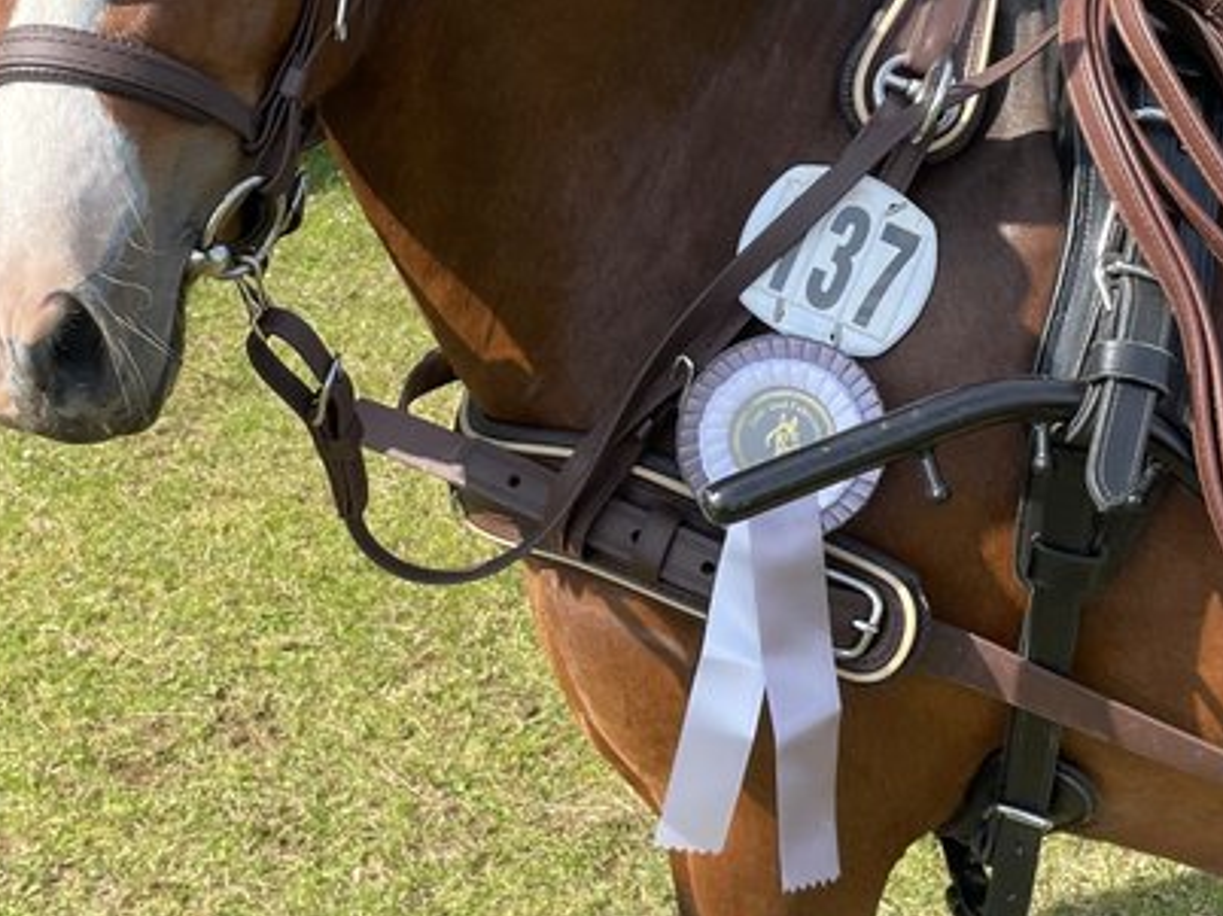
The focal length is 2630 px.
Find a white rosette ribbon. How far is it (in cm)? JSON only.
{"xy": [771, 610], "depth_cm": 152.1}
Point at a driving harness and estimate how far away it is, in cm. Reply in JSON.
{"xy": [898, 114], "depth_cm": 152.9}
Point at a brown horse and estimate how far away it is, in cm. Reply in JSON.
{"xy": [540, 217], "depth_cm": 156.3}
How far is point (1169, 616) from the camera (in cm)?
155.5
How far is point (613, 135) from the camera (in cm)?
154.8
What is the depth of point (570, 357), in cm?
158.2
